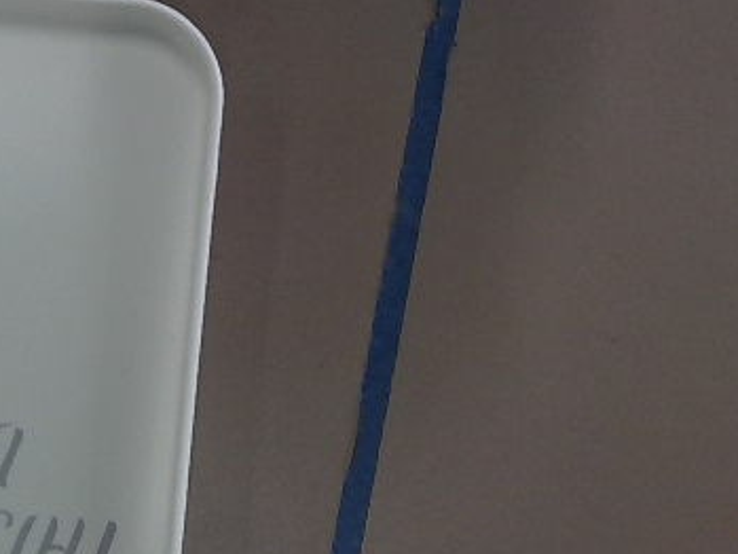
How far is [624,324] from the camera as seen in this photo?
35.6cm

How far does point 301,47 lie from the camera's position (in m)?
0.334

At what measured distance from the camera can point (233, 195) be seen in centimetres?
33.5

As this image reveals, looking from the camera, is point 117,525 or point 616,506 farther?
point 616,506

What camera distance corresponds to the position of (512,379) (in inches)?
13.88

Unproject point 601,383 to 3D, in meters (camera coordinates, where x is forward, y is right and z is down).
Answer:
(0.357, 0.080, 0.037)

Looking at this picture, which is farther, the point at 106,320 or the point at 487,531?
the point at 487,531

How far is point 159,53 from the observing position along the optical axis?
0.325 metres

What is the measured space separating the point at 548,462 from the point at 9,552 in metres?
0.190

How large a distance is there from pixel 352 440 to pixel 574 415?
7.8cm

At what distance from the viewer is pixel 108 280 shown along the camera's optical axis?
33.1 cm

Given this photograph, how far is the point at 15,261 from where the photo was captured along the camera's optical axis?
1.073 ft

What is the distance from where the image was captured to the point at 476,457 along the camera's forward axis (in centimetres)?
35.3

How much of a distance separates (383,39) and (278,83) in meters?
0.040

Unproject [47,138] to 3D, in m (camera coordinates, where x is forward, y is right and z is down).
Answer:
(0.324, -0.110, -0.047)

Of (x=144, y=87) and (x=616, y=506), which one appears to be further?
(x=616, y=506)

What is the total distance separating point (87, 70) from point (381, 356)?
142mm

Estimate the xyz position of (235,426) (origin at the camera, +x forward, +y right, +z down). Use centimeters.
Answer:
(34.1, -4.6, 5.2)

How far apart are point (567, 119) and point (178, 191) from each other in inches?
5.42

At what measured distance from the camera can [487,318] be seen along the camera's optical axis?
0.350 m

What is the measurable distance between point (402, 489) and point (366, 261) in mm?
80
